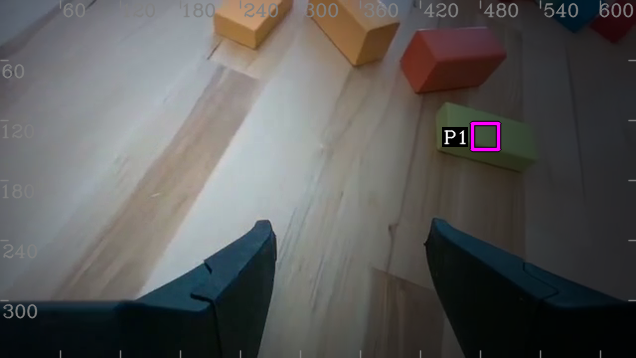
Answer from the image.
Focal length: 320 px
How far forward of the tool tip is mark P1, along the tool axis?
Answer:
97 millimeters more.
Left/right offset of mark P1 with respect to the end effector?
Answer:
That's 90 millimeters right.
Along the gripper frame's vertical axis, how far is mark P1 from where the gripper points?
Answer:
Should be 15 millimeters up.
